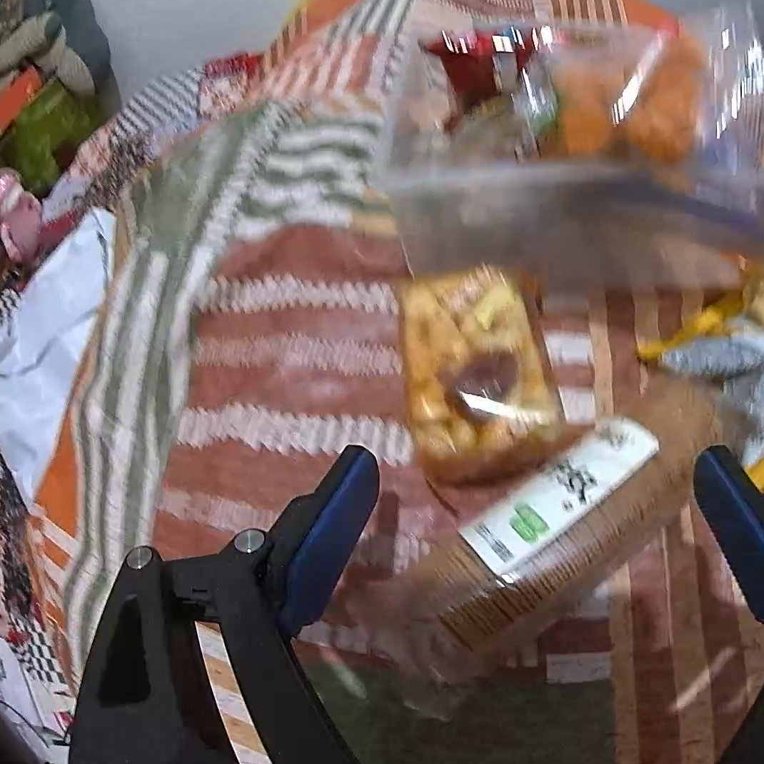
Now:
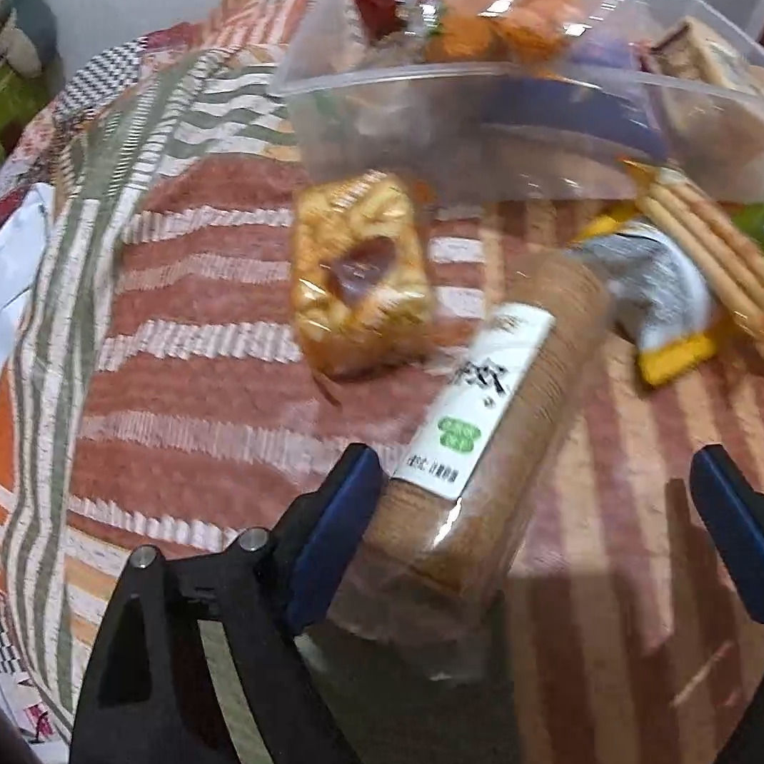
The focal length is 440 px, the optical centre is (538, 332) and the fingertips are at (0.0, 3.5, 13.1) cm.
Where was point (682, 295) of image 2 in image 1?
out of view
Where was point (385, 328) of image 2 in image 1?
[512, 452]
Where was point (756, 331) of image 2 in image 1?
out of view
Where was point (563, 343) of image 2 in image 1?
[661, 472]
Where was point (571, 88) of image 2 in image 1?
[689, 188]
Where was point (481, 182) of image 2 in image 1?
[585, 270]
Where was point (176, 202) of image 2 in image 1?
[256, 269]
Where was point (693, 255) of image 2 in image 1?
out of view
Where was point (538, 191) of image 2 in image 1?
[642, 279]
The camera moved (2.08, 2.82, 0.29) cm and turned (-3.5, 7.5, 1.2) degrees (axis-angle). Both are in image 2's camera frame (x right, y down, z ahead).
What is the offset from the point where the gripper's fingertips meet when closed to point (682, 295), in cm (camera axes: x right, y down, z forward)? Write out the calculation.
In image 1: out of view, so can't triangulate
Estimated depth ≈ 14.4 cm
Right of the camera ≈ 4.9 cm
Down from the camera ≈ -1.3 cm
From the fingertips = (right, down, depth) - fingertips = (4.9, -1.3, 14.4) - (0.0, 3.5, 13.1) = (4.9, -4.8, 1.3) cm
Between the fingers? no
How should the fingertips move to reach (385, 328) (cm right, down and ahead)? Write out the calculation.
In image 1: (512, 452)
Lens distortion: small
Without the rotation = (512, 452) rotated by (3.5, -7.5, -1.2) degrees = (456, 426)
Shift in y = 426 - 328 = 98 px
Pixels from centre = 426 - 332 = 94 px
Depth = (focal length · move down - pixels from centre · move ahead) / shift = (440 · 2.82 - 94 · 0.29) / 98 = (1240.8 - 27.26) / 98 = 1213.54 / 98 = 12.4 cm
Right of the camera ≈ -4.5 cm
Down from the camera ≈ -0.1 cm
From the fingertips = (right, down, depth) - fingertips = (-4.5, -0.1, 12.4) - (0.0, 3.5, 13.1) = (-4.5, -3.6, -0.7) cm
Between the fingers? no
